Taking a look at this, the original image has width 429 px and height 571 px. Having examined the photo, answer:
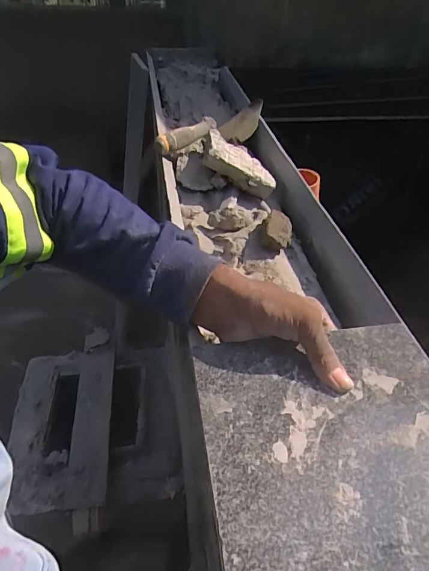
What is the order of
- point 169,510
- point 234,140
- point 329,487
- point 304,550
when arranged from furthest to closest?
point 169,510 > point 234,140 > point 329,487 > point 304,550

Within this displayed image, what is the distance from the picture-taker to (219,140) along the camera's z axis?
659mm

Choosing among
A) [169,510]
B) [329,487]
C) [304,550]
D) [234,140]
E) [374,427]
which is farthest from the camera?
[169,510]

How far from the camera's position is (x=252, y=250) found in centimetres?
53.0

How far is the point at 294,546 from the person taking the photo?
0.788 feet

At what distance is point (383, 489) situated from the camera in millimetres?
266

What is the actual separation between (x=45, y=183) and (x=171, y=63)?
0.919 meters

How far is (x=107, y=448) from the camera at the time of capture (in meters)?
1.086

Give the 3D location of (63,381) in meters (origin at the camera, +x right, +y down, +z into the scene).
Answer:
(-0.467, 0.299, 1.228)

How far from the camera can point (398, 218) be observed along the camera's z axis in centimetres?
154.3

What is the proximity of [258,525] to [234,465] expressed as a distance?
0.039 m

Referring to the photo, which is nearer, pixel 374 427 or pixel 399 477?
pixel 399 477

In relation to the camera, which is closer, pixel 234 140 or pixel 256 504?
pixel 256 504

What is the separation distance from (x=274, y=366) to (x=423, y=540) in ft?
0.495

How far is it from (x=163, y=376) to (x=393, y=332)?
984 millimetres

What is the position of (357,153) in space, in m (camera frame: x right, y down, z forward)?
(0.469, -0.433, 1.295)

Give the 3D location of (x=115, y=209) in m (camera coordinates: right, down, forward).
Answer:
(-0.094, -0.073, 0.375)

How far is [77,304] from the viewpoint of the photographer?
1.833m

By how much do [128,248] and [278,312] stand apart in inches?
6.00

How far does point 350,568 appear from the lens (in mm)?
232

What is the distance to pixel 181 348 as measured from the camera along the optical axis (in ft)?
4.341

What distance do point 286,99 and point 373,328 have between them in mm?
998

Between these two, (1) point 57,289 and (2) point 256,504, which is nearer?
(2) point 256,504
